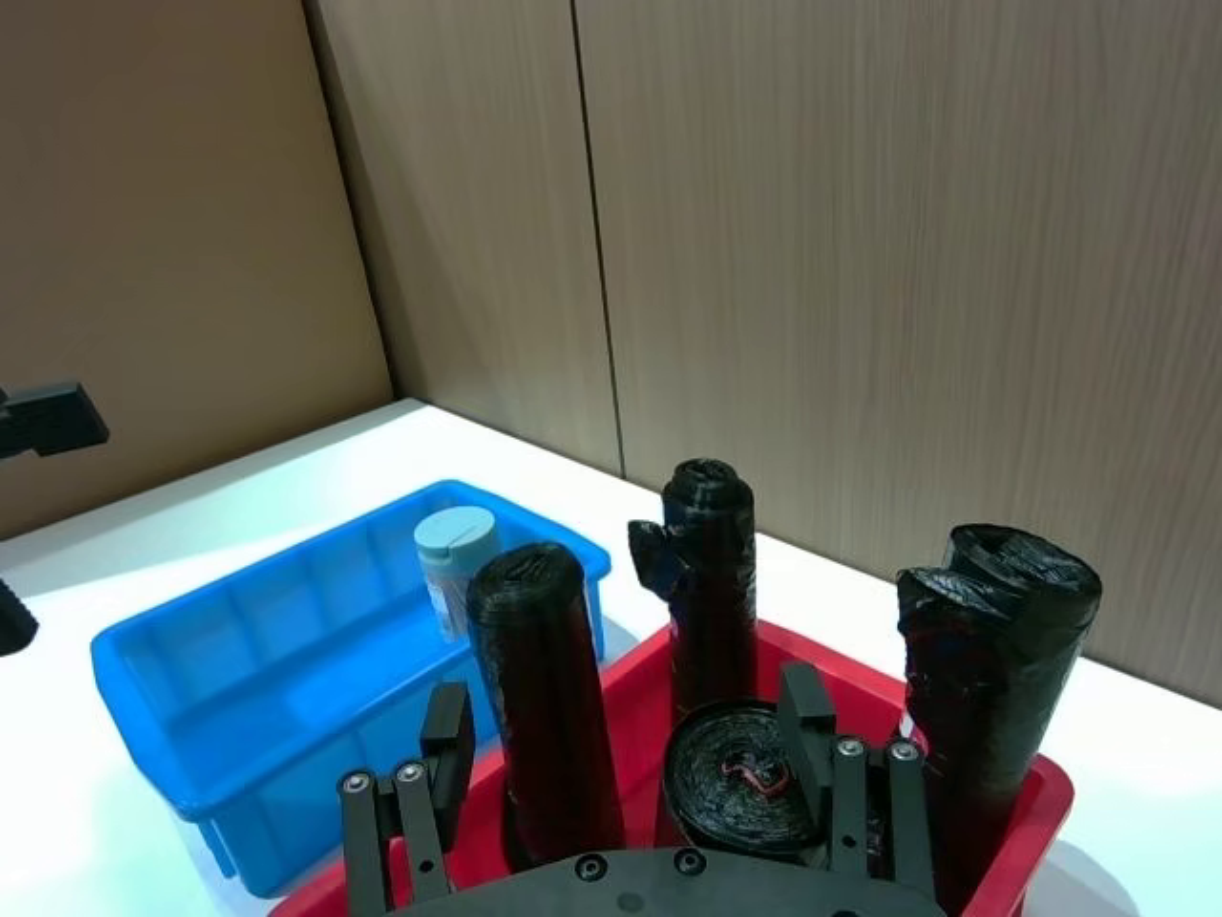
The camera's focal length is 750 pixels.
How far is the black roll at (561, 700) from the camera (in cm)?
26.9
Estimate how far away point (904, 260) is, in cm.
41.8
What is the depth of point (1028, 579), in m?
0.233
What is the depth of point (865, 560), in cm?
51.5
